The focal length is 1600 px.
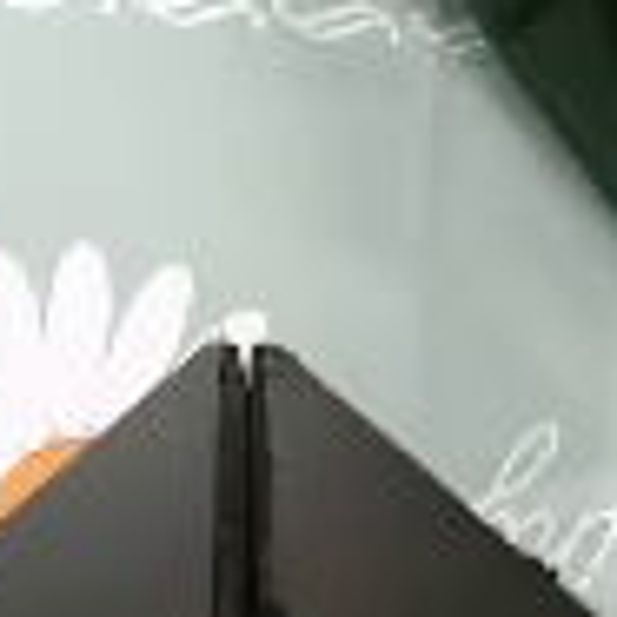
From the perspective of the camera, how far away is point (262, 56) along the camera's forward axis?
0.35 metres

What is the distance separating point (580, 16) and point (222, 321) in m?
0.11

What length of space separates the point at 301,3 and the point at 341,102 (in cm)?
2.5

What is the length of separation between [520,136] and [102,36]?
107 millimetres

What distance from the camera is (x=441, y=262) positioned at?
1.235ft

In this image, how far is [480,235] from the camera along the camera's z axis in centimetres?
38.1

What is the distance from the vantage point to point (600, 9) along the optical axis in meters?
0.37

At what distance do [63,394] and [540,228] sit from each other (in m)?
0.12

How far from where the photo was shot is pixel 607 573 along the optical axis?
40.4 cm

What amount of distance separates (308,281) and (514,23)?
0.08 m

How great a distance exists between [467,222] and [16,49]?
116mm

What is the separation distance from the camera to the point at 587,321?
15.55 inches

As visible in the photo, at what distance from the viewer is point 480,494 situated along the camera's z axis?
38.7 centimetres

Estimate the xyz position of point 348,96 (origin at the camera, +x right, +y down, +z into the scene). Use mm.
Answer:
(9, -49, 363)

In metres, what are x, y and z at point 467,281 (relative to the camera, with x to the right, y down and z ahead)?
(0.038, -0.006, 0.380)

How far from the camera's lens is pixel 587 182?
0.39 meters

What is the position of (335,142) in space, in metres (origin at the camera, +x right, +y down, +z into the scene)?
(0.006, -0.038, 0.362)

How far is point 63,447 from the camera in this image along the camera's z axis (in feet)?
1.12
